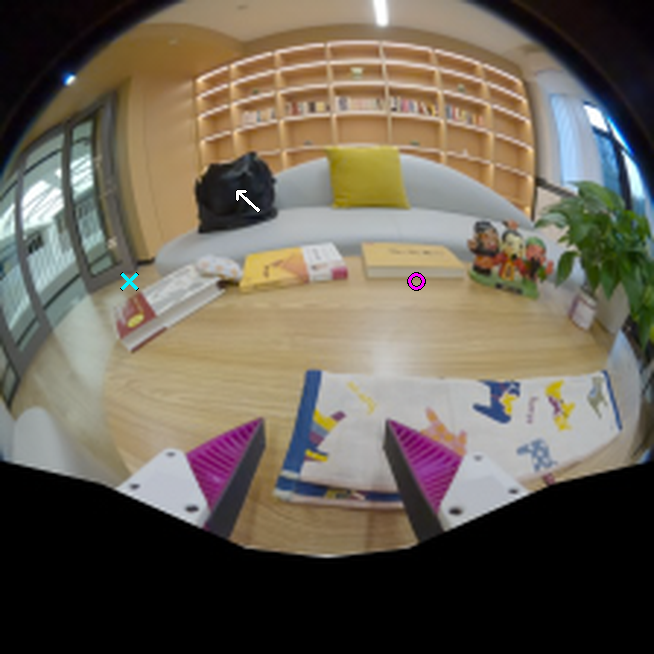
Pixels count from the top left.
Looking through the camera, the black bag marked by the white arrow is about 90.2 cm away.
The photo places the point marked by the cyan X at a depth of 168.9 cm.
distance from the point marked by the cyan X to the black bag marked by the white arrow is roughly 156.6 cm
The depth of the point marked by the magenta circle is 46.0 cm.
